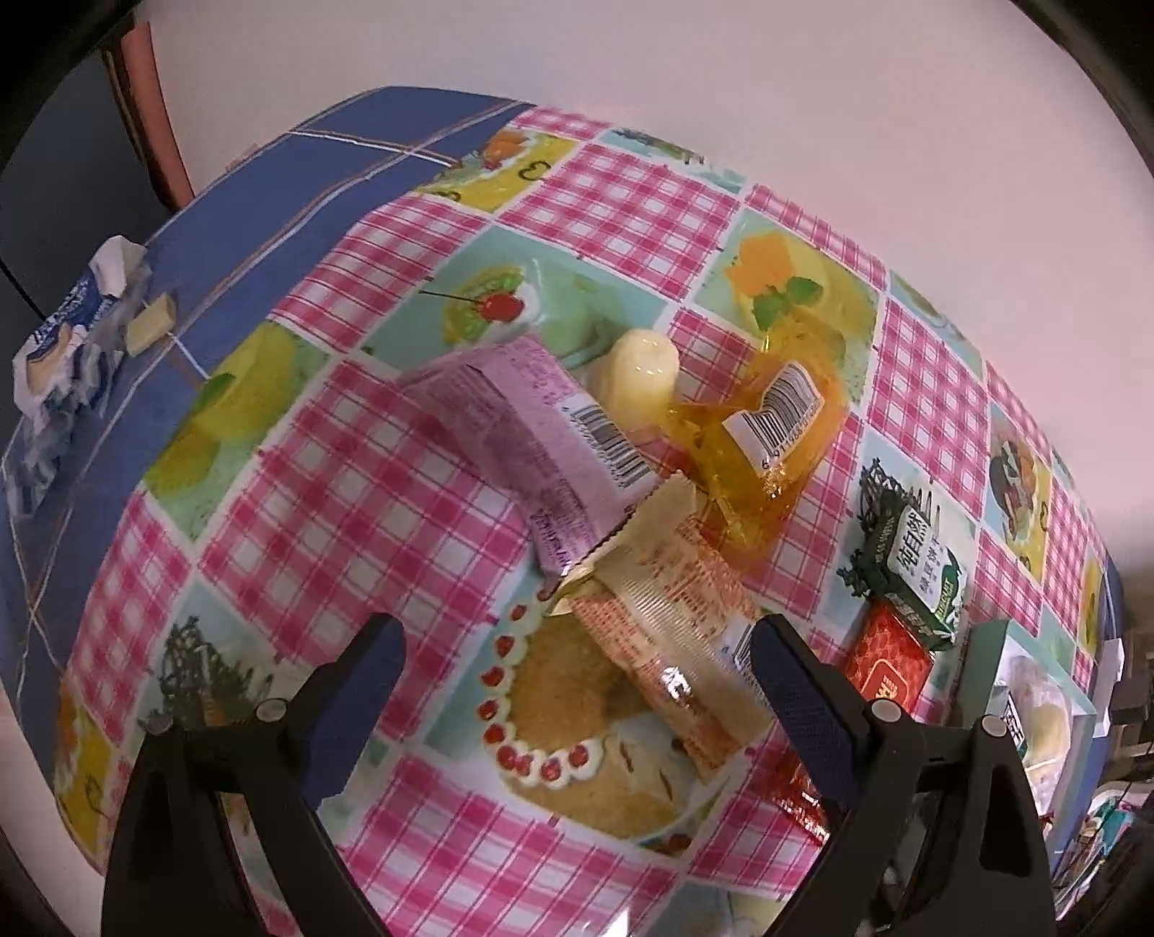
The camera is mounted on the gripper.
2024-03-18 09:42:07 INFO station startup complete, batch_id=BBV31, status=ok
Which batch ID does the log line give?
The batch ID in the log line is BBV31.
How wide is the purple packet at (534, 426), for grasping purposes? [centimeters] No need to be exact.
5 centimeters
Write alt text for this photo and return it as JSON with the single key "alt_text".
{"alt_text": "A two-fingered gripper above a table with a pink checked cloth and several colourful snack-like packets"}
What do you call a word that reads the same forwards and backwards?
A palindrome
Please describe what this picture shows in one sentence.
A dark gripper reaches over a table covered with a pink checked, food-patterned cloth, where purple, orange, red and green packages lie scattered.
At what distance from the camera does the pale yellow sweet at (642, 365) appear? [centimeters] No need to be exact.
16 centimeters
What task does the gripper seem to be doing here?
It seems to be picking up or sorting small packaged items on a table.
